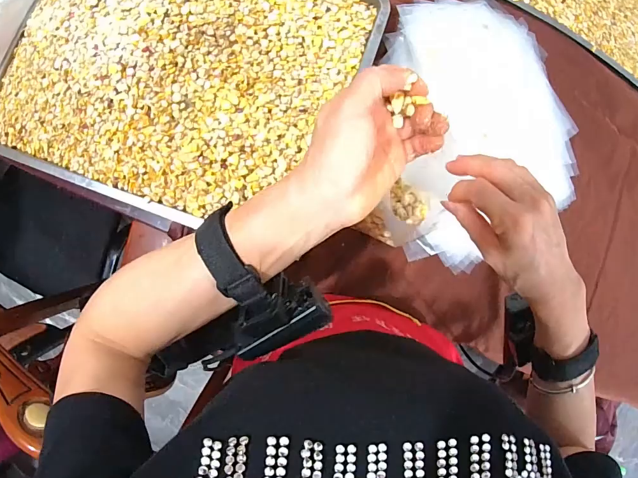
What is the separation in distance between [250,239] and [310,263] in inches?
9.84

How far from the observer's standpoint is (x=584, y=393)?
0.264m

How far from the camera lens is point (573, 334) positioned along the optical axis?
0.247 meters

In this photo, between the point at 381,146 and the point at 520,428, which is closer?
the point at 520,428

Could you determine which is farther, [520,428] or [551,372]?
[551,372]

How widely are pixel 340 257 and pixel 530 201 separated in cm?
27.6

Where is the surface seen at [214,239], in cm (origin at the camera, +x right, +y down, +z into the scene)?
(-6.4, 0.0, 23.3)

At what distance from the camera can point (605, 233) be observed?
49.0 cm

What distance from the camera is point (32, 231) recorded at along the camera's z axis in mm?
963

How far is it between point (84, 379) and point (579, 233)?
2.061 feet

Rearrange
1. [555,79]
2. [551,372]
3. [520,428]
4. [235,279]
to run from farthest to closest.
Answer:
[555,79] > [551,372] > [235,279] > [520,428]

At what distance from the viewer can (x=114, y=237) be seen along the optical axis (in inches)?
36.31

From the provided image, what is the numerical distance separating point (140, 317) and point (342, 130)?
17.7cm

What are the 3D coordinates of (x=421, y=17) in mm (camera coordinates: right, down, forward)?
(145, -300, 458)

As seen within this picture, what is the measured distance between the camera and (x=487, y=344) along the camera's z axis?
0.487 metres

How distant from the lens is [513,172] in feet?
0.802

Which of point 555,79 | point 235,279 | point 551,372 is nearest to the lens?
point 235,279

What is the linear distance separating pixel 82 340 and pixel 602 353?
2.291 ft

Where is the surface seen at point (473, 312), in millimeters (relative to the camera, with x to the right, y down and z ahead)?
(207, 97, 486)

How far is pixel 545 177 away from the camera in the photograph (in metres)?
0.446

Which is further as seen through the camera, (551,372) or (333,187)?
(551,372)

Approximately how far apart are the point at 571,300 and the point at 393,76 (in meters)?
0.204

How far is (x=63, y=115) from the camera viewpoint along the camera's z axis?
0.409 m
